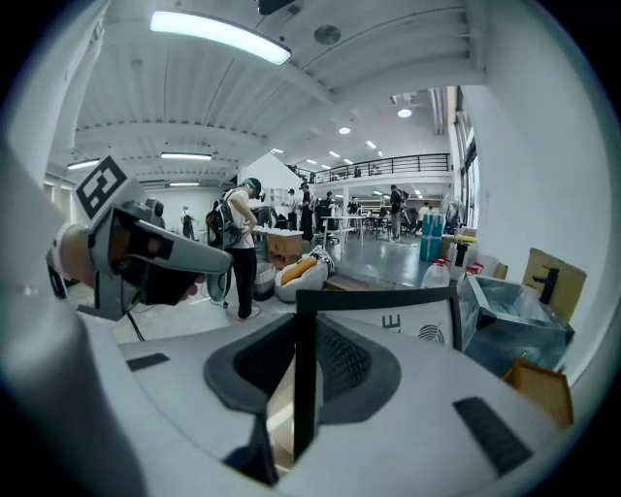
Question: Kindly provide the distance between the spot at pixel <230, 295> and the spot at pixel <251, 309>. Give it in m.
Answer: 0.56 meters

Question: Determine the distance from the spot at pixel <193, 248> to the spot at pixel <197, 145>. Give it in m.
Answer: Close to 4.19 meters.

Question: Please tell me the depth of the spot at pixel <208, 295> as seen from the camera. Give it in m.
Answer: I'd estimate 1.84 meters.

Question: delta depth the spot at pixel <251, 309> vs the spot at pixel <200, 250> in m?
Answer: By about 1.46 meters.

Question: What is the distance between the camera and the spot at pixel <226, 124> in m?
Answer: I'd say 2.03 meters.

